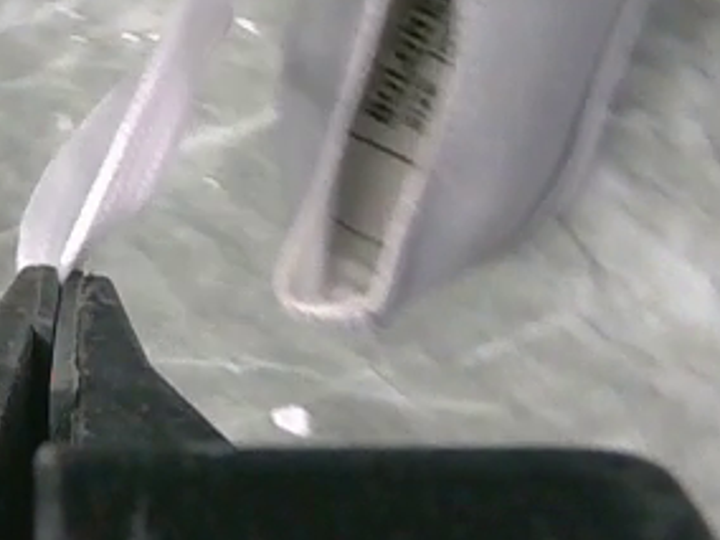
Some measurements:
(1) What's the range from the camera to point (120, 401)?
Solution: Maybe 9.2 centimeters.
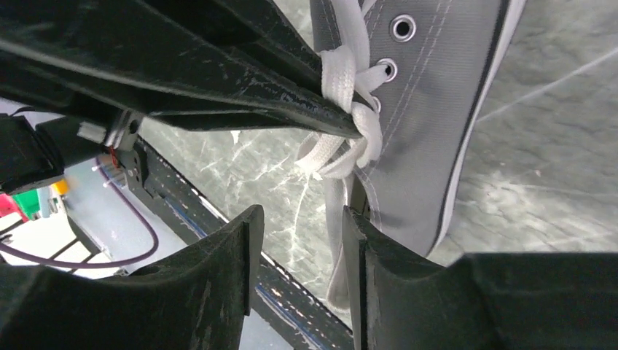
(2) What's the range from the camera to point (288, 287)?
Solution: Maybe 33.8 centimeters.
